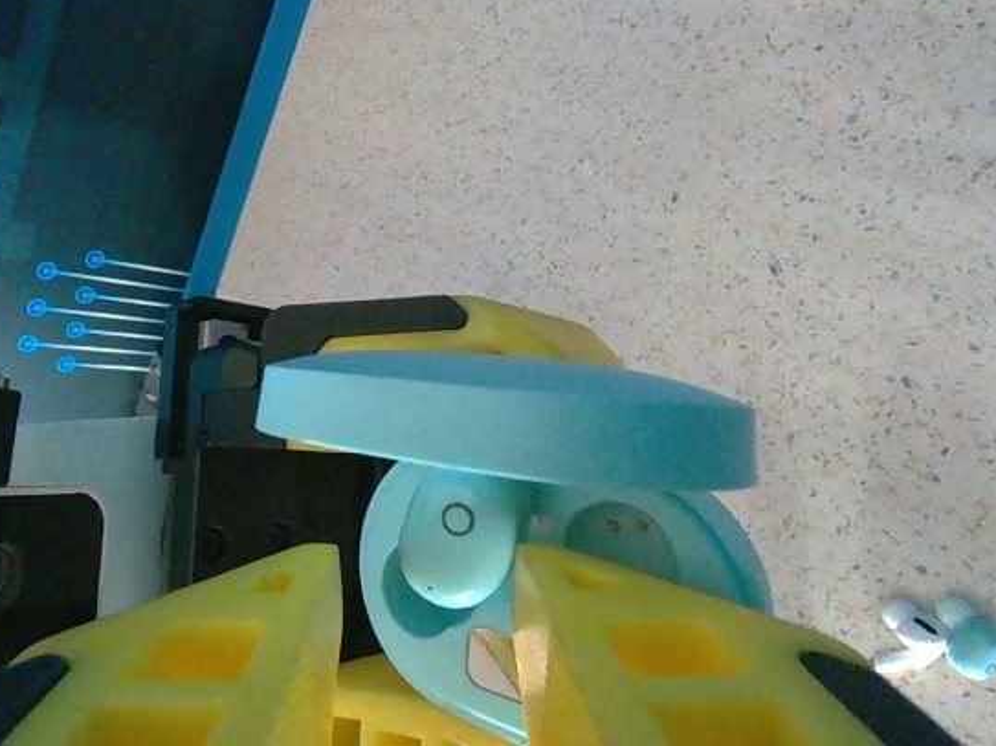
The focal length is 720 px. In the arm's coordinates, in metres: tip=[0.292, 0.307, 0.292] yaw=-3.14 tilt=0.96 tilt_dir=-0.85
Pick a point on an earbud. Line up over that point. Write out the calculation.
Earbud: at (463, 521)
Where the gripper would land: (463, 573)
Offset right in the image: about -0.001 m
Offset up in the image: about 0.007 m
Image right, in the arm's axes = (cos(yaw), sin(yaw)) = (cos(-3.14), sin(-3.14)) = (-1.000, -0.002)
Image up, in the arm's axes = (-sin(yaw), cos(yaw)) = (0.002, -1.000)
Move = offset right * image right + offset up * image up = -0.001 * (-1.000, -0.002) + 0.007 * (0.002, -1.000) = (0.001, -0.007) m
Target = tip + move = (0.292, 0.307) + (0.001, -0.007) = (0.293, 0.300) m
Length of the move = sqrt(0.001^2 + (-0.007)^2) = 0.007 m
Lined up before moving (within 0.02 m)? 0.007 < 0.02, so yes
